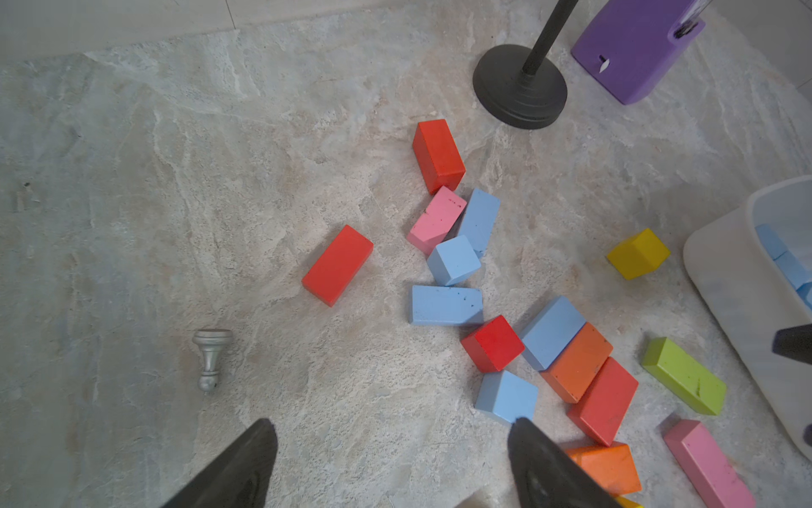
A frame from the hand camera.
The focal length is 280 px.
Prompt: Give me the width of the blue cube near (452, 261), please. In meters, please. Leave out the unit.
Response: 0.038

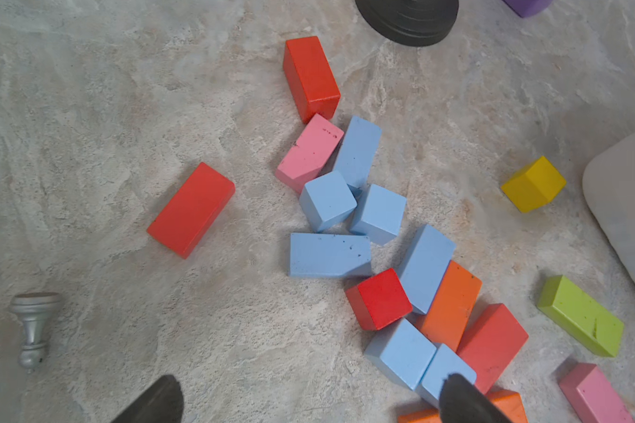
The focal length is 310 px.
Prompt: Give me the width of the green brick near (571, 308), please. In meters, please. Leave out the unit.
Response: 0.033

